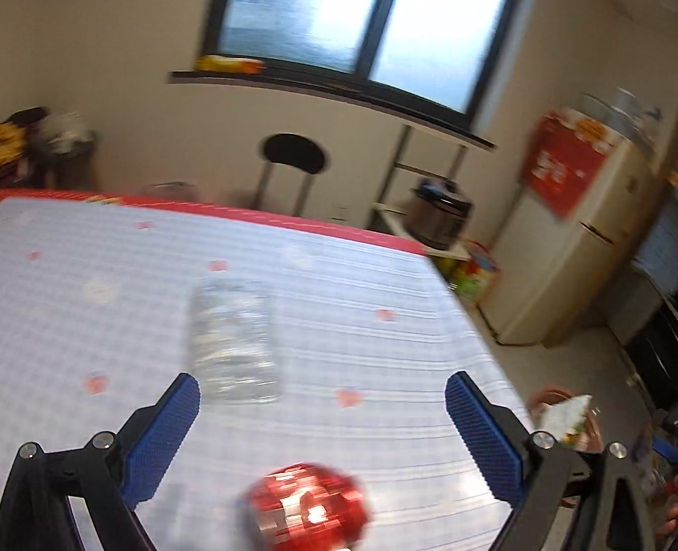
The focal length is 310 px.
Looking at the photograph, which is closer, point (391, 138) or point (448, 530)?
point (448, 530)

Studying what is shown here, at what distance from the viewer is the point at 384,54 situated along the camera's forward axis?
1171 mm

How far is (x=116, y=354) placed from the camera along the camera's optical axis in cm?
28.3

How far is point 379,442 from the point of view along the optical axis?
0.989 feet

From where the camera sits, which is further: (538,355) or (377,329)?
(538,355)

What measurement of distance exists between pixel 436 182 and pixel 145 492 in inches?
53.75

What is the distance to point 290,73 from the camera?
1.12 metres

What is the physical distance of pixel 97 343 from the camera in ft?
0.93

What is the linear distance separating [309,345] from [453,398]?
294 mm

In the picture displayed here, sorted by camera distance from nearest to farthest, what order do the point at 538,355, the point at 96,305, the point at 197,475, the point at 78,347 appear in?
the point at 197,475 → the point at 78,347 → the point at 96,305 → the point at 538,355

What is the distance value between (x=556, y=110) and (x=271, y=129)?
155.0 centimetres

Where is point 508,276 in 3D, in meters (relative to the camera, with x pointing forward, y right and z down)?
(1.608, 0.989, -0.004)

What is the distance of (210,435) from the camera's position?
257mm

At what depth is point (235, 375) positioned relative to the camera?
0.31 metres

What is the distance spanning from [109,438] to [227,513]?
227mm

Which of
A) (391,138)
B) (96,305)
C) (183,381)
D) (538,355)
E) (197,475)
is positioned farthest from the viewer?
(538,355)

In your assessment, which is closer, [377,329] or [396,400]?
[396,400]

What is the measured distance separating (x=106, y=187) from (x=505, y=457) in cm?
159.6

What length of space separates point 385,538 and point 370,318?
0.30m

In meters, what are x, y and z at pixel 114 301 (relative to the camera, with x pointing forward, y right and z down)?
(0.336, -0.304, 0.031)

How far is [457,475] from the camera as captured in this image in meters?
0.28

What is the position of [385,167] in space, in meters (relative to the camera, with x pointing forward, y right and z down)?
(1.433, 0.227, -0.526)

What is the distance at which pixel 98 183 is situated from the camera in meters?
1.07
